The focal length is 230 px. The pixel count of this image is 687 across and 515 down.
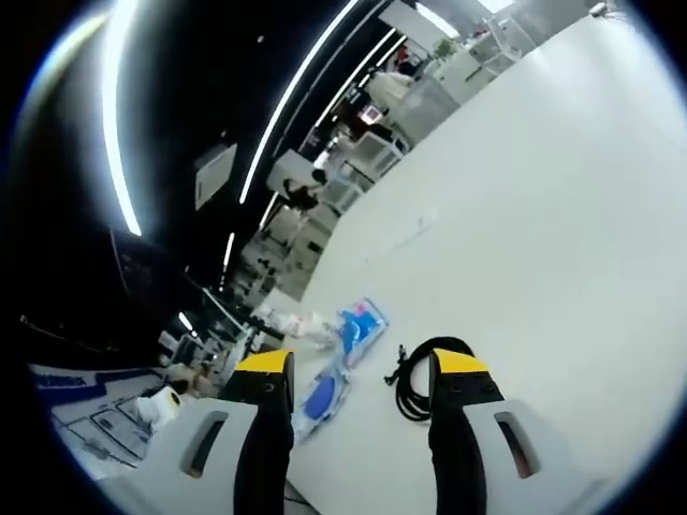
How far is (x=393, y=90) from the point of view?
208.1cm

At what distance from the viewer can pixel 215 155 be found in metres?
2.770

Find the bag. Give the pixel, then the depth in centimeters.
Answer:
(320, 395), 38.4 centimeters

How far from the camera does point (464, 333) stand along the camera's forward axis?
240mm

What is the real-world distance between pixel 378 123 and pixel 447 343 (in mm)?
2932

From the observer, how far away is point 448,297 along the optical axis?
0.300 m

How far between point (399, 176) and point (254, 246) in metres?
5.127

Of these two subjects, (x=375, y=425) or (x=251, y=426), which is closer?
(x=251, y=426)

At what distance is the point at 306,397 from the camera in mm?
418

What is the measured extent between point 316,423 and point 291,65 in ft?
15.067

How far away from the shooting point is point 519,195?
27.2 cm

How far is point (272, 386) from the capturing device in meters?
0.070

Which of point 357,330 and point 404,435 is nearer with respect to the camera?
point 404,435

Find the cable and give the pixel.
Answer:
(417, 376)

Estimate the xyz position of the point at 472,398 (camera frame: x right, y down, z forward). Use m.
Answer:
(0.042, 0.054, 0.061)

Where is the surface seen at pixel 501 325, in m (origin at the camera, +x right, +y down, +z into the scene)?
(0.158, 0.082, 0.201)

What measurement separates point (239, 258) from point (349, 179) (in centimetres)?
361.6

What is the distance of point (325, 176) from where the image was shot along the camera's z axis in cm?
318.4

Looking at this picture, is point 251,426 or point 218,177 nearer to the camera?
point 251,426
